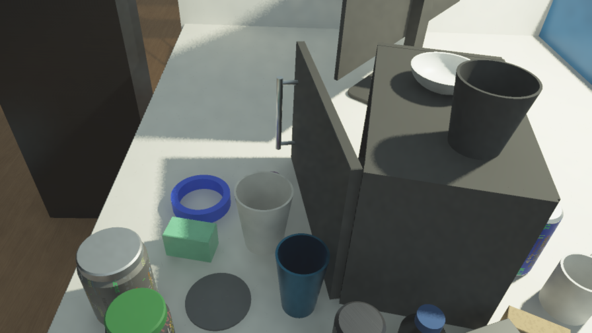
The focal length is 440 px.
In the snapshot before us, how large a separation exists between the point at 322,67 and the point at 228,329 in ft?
2.552

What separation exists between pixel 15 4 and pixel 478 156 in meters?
1.382

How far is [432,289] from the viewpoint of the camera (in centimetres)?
56.4

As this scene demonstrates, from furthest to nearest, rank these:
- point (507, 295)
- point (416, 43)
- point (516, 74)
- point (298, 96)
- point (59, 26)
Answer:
1. point (59, 26)
2. point (416, 43)
3. point (298, 96)
4. point (507, 295)
5. point (516, 74)

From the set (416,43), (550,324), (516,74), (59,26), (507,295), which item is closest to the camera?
(516,74)

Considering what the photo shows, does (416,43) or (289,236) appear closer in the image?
(289,236)

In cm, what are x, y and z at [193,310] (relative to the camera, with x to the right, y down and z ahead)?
(-13.9, 19.5, 59.7)

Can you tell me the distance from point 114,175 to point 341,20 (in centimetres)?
128.0

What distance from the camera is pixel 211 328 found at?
1.899ft

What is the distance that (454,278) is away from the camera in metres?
0.543

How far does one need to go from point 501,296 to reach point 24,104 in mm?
1568

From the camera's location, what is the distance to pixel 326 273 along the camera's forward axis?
2.055ft

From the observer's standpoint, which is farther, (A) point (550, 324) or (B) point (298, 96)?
(B) point (298, 96)

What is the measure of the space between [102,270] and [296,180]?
0.394m

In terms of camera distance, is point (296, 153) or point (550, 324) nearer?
point (550, 324)

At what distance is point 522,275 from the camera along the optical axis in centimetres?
67.2

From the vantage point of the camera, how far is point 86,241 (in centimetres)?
54.2

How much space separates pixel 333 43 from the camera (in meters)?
1.292

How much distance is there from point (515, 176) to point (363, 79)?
680mm

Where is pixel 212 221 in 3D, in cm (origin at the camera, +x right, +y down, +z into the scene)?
(-13.7, 8.9, 72.6)

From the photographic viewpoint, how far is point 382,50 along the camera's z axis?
0.703 meters

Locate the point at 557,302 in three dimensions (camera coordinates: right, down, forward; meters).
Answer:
(0.358, 0.186, 0.604)

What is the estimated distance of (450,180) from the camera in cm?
46.3
